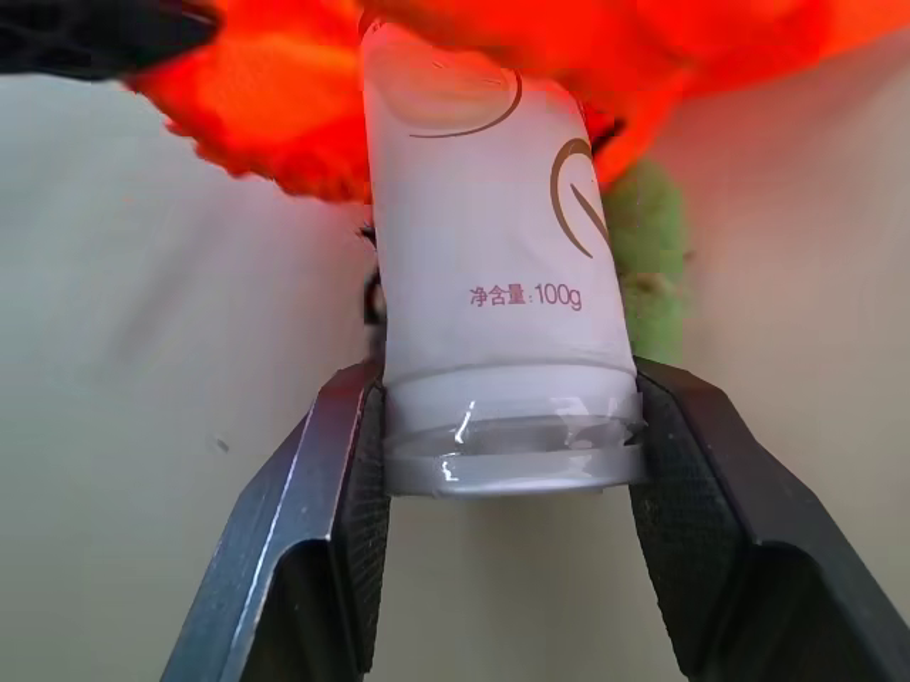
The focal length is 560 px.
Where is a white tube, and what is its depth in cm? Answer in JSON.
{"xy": [492, 284], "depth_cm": 8.1}
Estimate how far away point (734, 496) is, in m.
0.060
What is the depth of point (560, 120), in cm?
9.3
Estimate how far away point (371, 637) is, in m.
0.071
